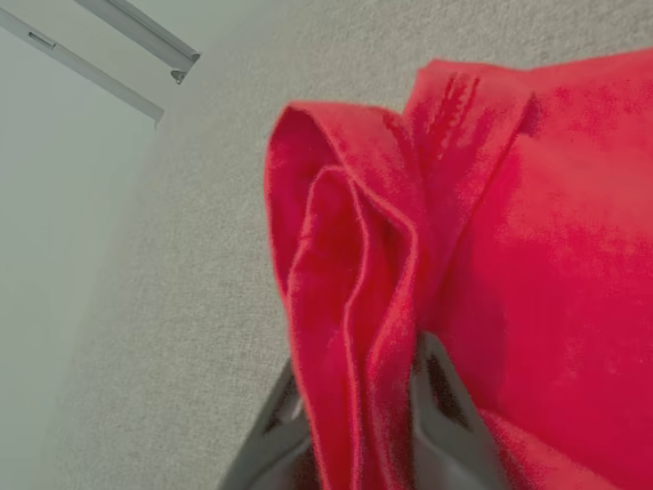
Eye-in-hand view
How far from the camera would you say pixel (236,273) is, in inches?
10.7 inches, roughly.

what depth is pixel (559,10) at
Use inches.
About 7.3 inches from the camera.

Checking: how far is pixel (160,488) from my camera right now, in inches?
I'd estimate 10.2 inches.

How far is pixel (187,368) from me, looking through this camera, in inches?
Roughly 10.9 inches from the viewpoint.

